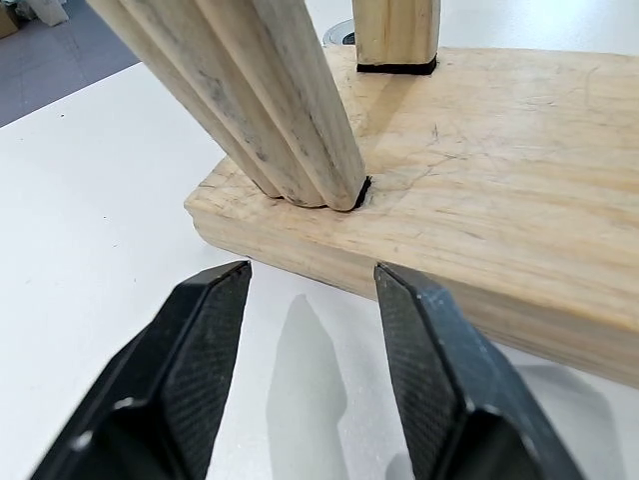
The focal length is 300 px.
Operator: please estimate depth for the surface at [498, 65]
Report lengths in meters. Roughly is fine. Answer in JSON.
Robot: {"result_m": 0.15}
Operator: distance from camera to the surface at [153, 42]? Report lengths in meters. Roughly is fine. Answer in JSON.
Robot: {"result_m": 0.08}
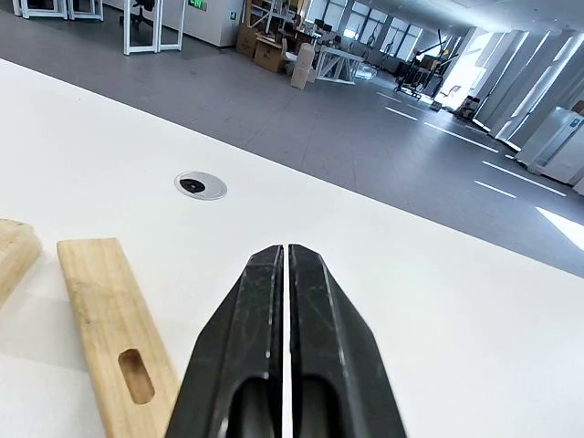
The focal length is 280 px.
Operator: please estimate depth for the surface at [102, 139]
Report lengths in meters. Roughly is fine. Answer in JSON.
Robot: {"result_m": 0.33}
Operator: distance from camera to the surface at [86, 271]? Report lengths in meters. Roughly is fine. Answer in JSON.
Robot: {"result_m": 0.18}
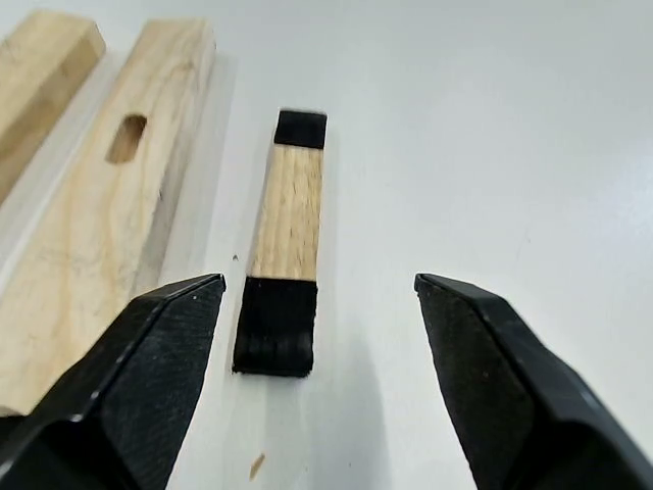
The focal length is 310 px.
Operator: please estimate depth for the surface at [51, 279]
Report lengths in meters. Roughly is fine. Answer in JSON.
Robot: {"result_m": 0.10}
Operator: distance from camera to the surface at [112, 148]? Report lengths in meters. Roughly is fine. Answer in JSON.
Robot: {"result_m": 0.13}
